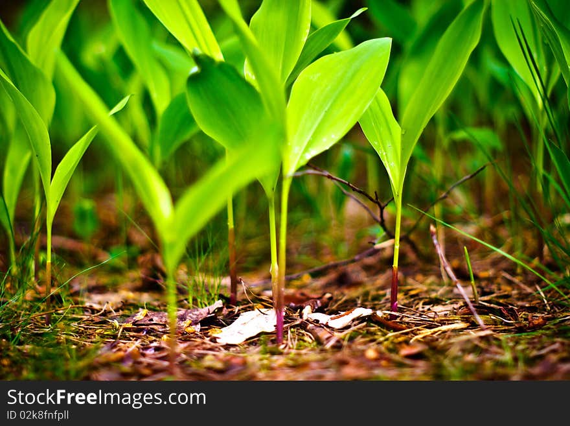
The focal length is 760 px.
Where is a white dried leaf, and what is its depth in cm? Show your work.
Position in the image: (341, 317)
Edge pixels: (307, 317), (372, 312)
Span in pixels = √((372 − 307)² + (317 − 312)²) = 65 px
True span ≈ 4.3 cm
Distance = focal length × true span / span in pixels = 760 × 4.3 / 65 = 50.3 cm
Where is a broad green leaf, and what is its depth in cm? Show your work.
Position in the image: (122, 148)
Edge pixels: (59, 54), (168, 216)
Span in pixels = √((168 − 59)² + (216 − 54)²) = 195 px
True span ≈ 10.5 cm
Distance = focal length × true span / span in pixels = 760 × 10.5 / 195 = 40.9 cm
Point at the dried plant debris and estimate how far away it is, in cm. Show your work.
Position in the image: (163, 318)
Edge pixels: (123, 322), (223, 305)
Span in pixels = √((223 − 123)² + (322 − 305)²) = 101 px
True span ≈ 7.1 cm
Distance = focal length × true span / span in pixels = 760 × 7.1 / 101 = 53.4 cm
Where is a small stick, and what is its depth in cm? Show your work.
Position in the image: (453, 276)
Edge pixels: (429, 225), (482, 329)
Span in pixels = √((482 − 429)² + (329 − 225)²) = 117 px
True span ≈ 7.6 cm
Distance = focal length × true span / span in pixels = 760 × 7.6 / 117 = 49.4 cm
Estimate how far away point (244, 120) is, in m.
0.448
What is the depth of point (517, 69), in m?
0.562
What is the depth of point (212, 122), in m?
0.452
